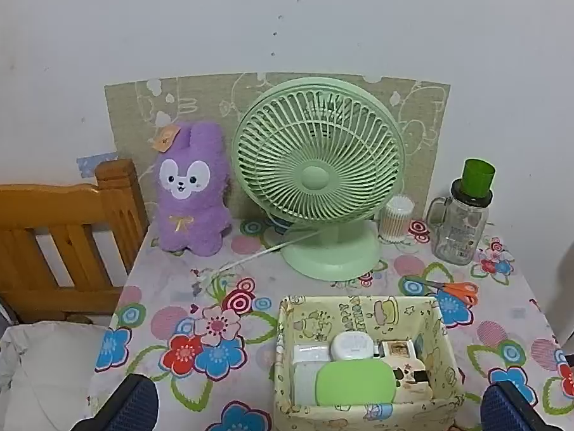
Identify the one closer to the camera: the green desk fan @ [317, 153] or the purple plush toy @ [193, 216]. The green desk fan.
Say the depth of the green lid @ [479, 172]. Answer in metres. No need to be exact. 0.58m.
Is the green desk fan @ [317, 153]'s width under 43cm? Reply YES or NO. YES.
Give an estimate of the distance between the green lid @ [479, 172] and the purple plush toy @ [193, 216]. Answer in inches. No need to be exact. 19in.
